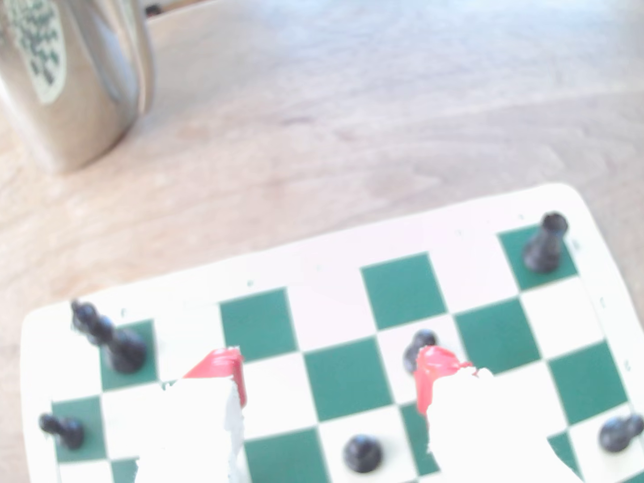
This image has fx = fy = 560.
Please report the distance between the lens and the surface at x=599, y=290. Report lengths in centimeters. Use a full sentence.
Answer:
The estimated depth of the surface at x=599, y=290 from the camera is 26.0 cm.
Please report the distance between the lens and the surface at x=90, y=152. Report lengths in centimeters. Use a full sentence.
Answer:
The estimated depth of the surface at x=90, y=152 from the camera is 34.4 cm.
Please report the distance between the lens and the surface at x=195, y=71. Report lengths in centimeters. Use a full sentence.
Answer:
The estimated depth of the surface at x=195, y=71 from the camera is 39.0 cm.
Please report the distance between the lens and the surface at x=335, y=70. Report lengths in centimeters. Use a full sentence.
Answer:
The estimated depth of the surface at x=335, y=70 from the camera is 37.0 cm.
